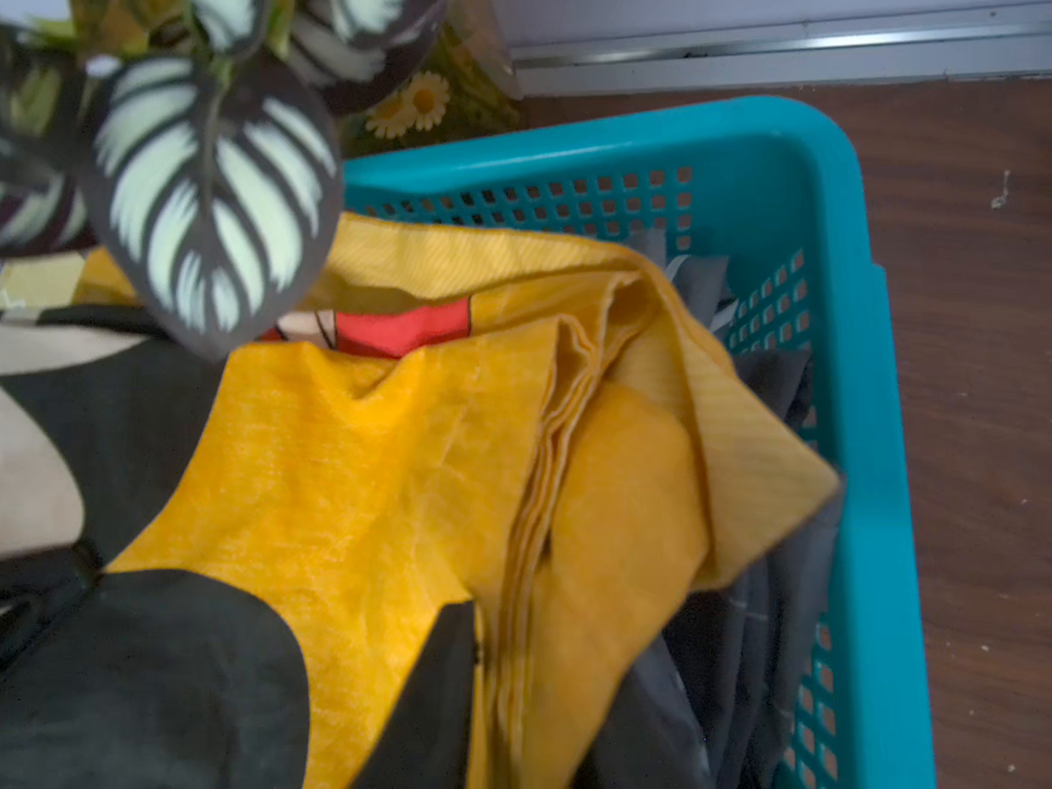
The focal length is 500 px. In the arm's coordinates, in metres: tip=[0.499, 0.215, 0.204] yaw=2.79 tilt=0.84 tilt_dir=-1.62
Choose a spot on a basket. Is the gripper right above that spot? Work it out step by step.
Basket: pixel (741, 177)
Where the gripper would land: (595, 567)
Gap right in the picture ~ 0.075 m
Gap up in the picture ~ 0.137 m
Picture right, in the arm's axes = (cos(yaw), sin(yaw)) = (cos(2.79), sin(2.79)) = (-0.939, 0.344)
Picture up, in the arm's axes = (-sin(yaw), cos(yaw)) = (-0.344, -0.939)
Move = gap right * picture right + gap up * picture up = 0.075 * (-0.939, 0.344) + 0.137 * (-0.344, -0.939) = (-0.118, -0.103) m
Goal = tip + move = (0.499, 0.215) + (-0.118, -0.103) = (0.381, 0.112) m
Distance to move = sqrt((-0.118)**2 + (-0.103)**2) = 0.157 m
Lined up (within 0.02 m)? 0.157 >= 0.02, so no
